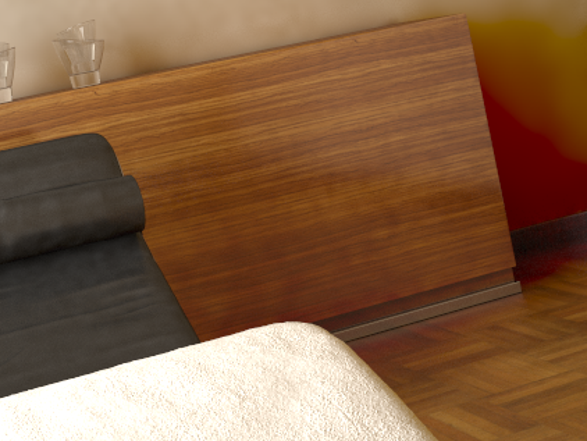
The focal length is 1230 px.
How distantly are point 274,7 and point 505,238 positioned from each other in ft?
3.46

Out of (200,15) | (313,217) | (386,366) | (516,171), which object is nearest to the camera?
(386,366)

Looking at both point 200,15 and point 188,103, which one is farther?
point 200,15

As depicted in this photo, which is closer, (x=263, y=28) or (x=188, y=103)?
(x=188, y=103)

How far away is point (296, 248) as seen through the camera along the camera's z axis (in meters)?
3.75

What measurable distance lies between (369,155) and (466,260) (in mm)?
464

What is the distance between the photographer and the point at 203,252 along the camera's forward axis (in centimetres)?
363

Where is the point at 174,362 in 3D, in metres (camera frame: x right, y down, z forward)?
(-0.18, 0.21, 1.88)

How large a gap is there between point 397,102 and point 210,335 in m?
0.91

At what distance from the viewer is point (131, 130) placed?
352cm

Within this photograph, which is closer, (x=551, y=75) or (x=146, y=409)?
(x=146, y=409)

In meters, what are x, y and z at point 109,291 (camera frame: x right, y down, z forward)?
(-0.40, 0.15, 2.69)

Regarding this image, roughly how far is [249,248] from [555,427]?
1133mm

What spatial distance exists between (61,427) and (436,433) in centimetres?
139

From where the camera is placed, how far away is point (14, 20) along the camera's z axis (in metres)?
3.79

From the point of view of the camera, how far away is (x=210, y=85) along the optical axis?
3.60 metres

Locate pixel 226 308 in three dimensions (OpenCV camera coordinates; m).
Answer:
(-0.20, 0.25, 3.67)

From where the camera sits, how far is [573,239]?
4.63 meters

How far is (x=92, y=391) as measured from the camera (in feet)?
5.95

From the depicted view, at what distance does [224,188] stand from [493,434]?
3.71ft

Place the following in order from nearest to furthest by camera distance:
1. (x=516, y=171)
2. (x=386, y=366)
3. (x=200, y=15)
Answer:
(x=386, y=366), (x=200, y=15), (x=516, y=171)

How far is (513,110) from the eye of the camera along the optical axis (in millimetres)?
4512

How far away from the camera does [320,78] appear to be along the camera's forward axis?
3.73m
